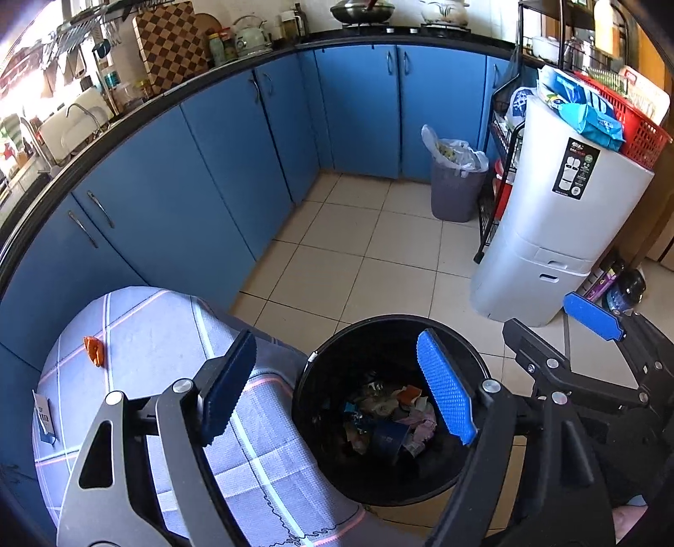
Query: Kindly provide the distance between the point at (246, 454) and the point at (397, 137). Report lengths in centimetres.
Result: I get 125.3 cm.
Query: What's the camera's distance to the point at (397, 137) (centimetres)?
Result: It's 108.0 cm away.
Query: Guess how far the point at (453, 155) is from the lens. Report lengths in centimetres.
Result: That's 90.0 cm.
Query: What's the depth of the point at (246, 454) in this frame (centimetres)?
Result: The depth is 16.0 cm.
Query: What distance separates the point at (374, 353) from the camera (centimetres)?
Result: The depth is 35.4 cm.
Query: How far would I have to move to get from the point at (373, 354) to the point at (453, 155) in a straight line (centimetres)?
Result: About 90.1 cm apart.
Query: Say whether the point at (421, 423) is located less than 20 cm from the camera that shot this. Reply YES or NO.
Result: NO.
